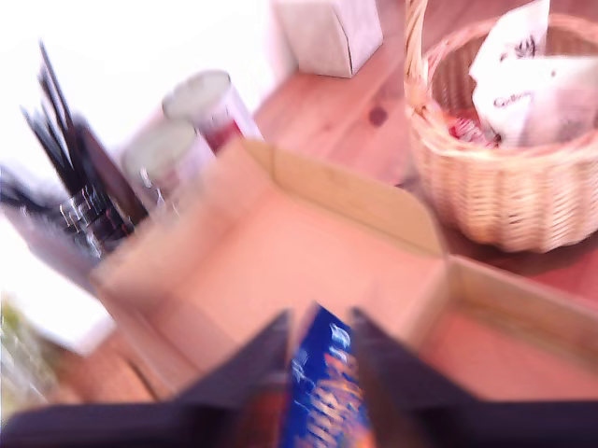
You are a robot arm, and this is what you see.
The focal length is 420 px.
How far is point (305, 22) beyond point (33, 245) as seen from the camera, in cm? Use a full sentence. Answer: The additional distance from the camera to point (305, 22), beyond point (33, 245), is 17.6cm.
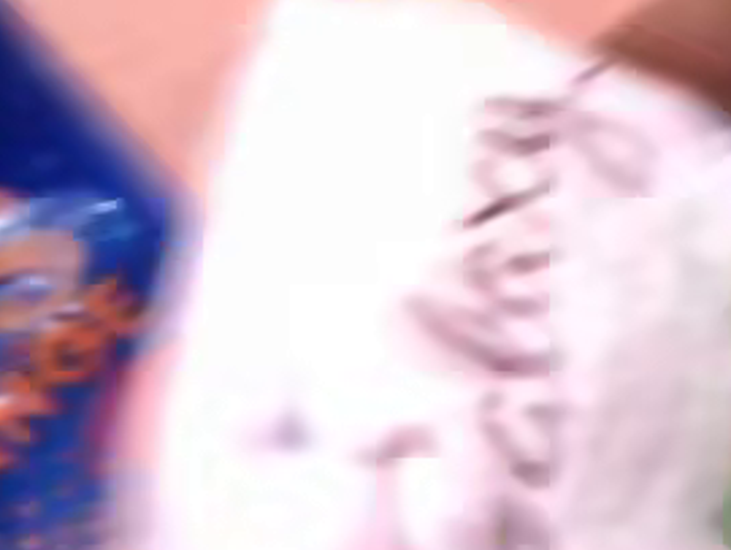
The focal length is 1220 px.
How far is point (128, 33) beyond point (680, 215) as seen from the camera, in cm? Use a full sentence. Answer: The additional distance from the camera to point (128, 33), beyond point (680, 215), is 4.8cm.
